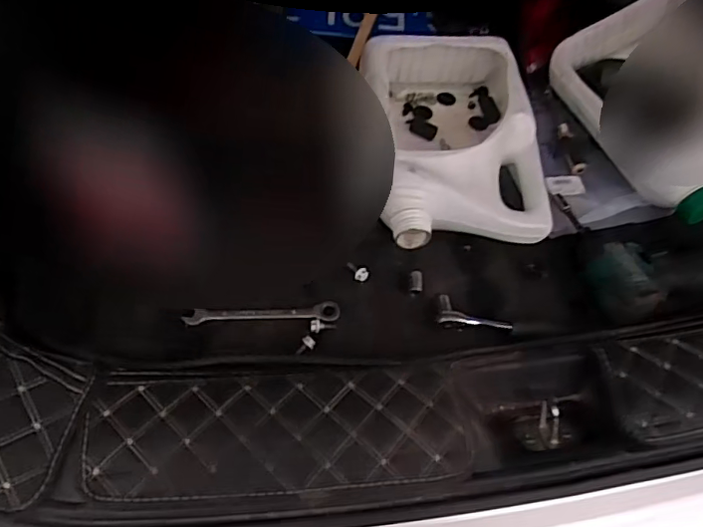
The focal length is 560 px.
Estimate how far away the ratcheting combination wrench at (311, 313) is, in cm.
61.6
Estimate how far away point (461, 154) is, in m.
0.674
